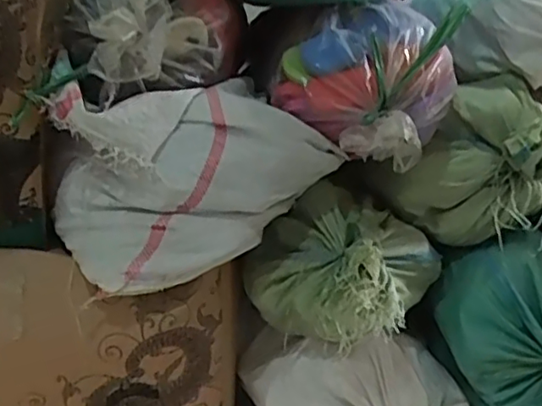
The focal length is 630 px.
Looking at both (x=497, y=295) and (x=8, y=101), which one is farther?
(x=497, y=295)

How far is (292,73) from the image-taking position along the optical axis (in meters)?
0.914

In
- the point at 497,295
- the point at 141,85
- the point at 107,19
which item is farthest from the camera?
the point at 497,295

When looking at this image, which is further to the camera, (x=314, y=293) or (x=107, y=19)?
(x=314, y=293)

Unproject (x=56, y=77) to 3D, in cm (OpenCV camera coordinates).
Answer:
(-28.4, -16.6, 82.3)

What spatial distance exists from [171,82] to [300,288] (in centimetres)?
37.6

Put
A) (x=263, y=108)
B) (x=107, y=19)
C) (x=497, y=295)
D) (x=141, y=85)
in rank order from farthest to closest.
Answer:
(x=497, y=295) → (x=263, y=108) → (x=141, y=85) → (x=107, y=19)

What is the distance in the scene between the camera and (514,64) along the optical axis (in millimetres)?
1102

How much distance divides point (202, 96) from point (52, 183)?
0.902 feet

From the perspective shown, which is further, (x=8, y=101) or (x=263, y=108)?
(x=263, y=108)

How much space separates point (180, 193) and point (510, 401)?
2.115 ft

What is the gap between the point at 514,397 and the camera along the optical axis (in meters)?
1.041

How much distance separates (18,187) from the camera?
866mm

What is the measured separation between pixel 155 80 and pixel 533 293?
2.267 ft

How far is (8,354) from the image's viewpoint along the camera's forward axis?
35.40 inches

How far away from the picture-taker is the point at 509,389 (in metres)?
1.035

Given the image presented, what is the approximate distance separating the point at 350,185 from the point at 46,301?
507mm

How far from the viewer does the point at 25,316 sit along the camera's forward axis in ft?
2.926

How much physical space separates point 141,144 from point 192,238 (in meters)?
0.152

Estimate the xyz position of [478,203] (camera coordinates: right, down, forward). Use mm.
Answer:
(338, 1, 1042)

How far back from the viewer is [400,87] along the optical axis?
893mm

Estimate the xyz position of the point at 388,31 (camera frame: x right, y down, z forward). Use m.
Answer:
(0.167, -0.245, 0.905)

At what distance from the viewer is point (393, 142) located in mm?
858
